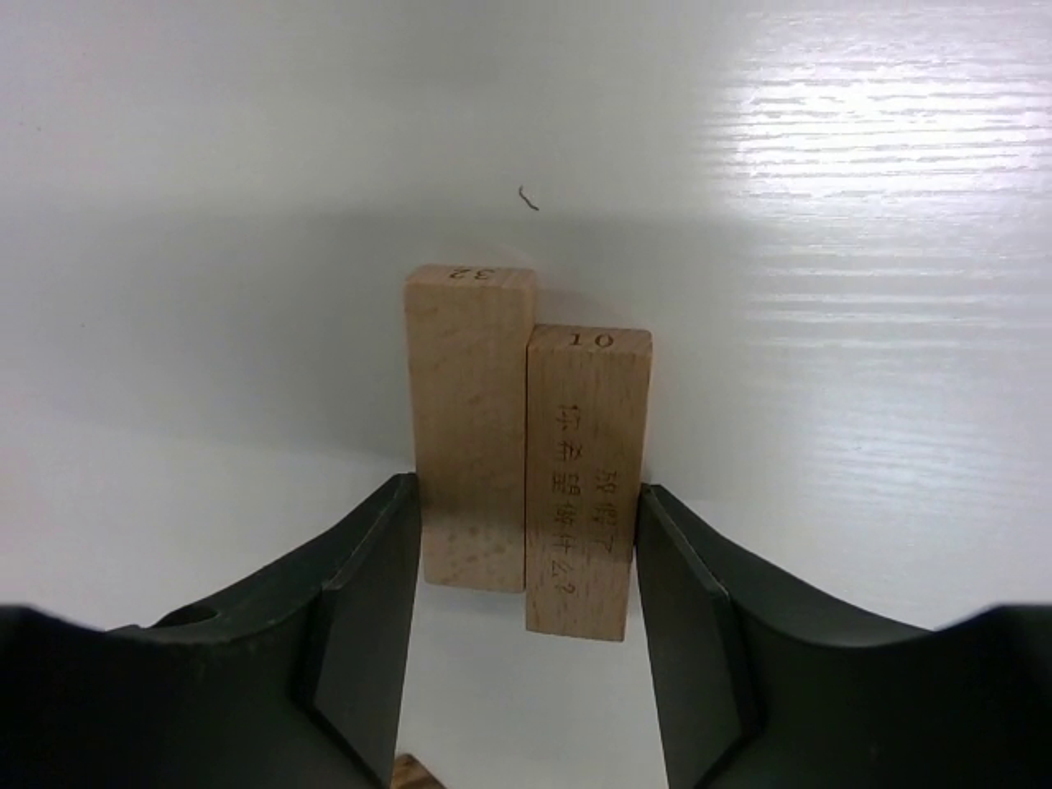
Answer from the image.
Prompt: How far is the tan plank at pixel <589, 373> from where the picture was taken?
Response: 12.5 cm

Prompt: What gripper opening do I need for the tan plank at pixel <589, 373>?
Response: 2.3 cm

